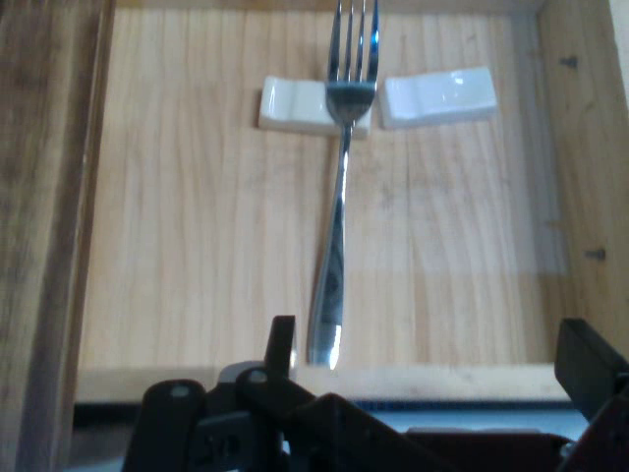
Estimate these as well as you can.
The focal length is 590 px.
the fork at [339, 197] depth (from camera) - 388 millimetres
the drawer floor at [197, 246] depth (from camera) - 387 millimetres
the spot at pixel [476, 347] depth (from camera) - 376 millimetres
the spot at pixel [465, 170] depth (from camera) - 410 millimetres
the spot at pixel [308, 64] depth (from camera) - 429 millimetres
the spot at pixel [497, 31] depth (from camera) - 442 millimetres
